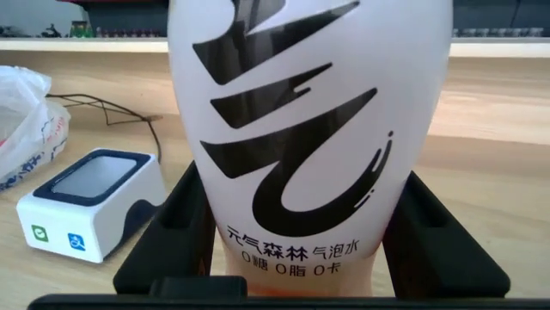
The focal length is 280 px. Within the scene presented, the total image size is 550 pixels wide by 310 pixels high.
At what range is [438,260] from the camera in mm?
68

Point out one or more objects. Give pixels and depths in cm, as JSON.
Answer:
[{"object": "boxy white scanner", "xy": [90, 202], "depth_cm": 25.9}]

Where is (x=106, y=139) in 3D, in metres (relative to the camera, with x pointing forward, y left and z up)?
(0.540, 0.324, 0.030)

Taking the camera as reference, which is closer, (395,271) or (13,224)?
(395,271)

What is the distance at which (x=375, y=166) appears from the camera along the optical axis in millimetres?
67

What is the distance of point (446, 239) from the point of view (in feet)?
0.241

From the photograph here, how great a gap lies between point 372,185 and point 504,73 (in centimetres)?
49.5

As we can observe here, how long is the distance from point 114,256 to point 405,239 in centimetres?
28.6

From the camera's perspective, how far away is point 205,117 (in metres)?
0.065

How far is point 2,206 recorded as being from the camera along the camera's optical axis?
0.354 meters

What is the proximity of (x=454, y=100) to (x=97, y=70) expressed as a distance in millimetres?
774

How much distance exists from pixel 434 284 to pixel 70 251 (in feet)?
1.013

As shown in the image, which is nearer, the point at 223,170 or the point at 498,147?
the point at 223,170

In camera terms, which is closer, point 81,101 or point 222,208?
point 222,208

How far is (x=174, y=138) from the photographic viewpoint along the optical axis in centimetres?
54.2

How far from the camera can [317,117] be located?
5.8cm

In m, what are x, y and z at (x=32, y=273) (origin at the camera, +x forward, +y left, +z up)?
(0.262, 0.229, -0.112)

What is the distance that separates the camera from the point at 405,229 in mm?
82
